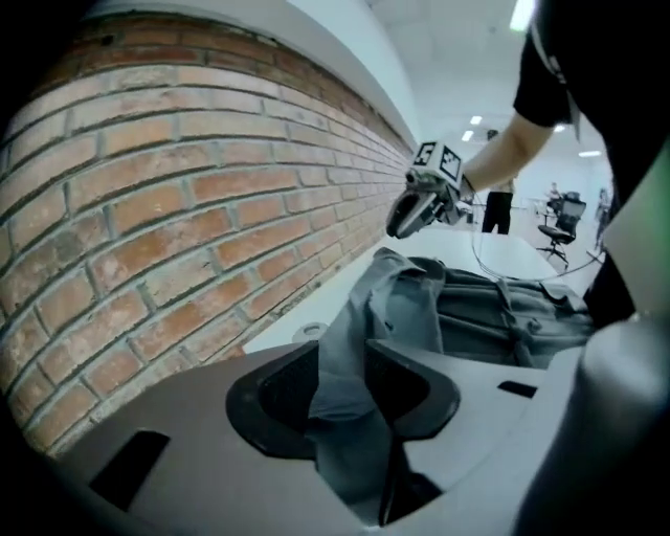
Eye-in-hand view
Input: Tell which is farther away: pixel <310, 147> or pixel <297, 354>.
Output: pixel <310, 147>
Input: Is it pixel <359, 262> or pixel <345, 245> that's farther from the camera?
Output: pixel <345, 245>
Input: Depth reading at pixel <250, 358> in meters?
Output: 0.065
Input: Has pixel <320, 199> got more than 0.86 meters of space between it and the camera? Answer yes or no.
Output: No
Input: How far off is pixel <425, 247> from whoever took this picture in meters?
Output: 0.501
